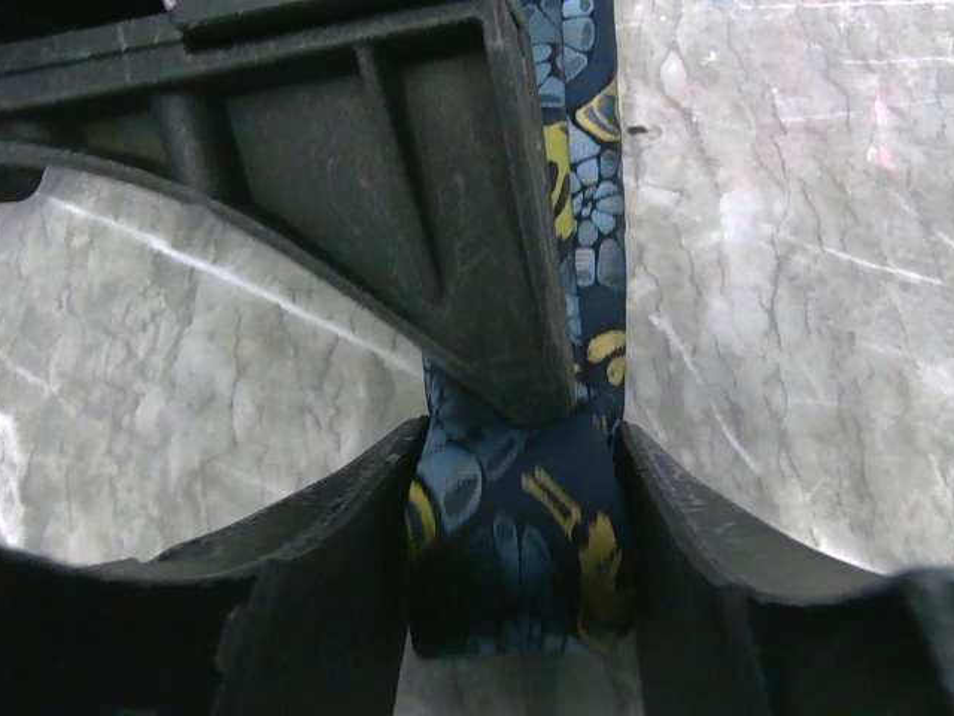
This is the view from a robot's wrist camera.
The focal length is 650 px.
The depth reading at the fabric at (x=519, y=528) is 4.5 inches.
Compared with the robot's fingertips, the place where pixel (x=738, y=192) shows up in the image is higher.
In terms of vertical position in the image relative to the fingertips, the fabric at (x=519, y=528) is further down.
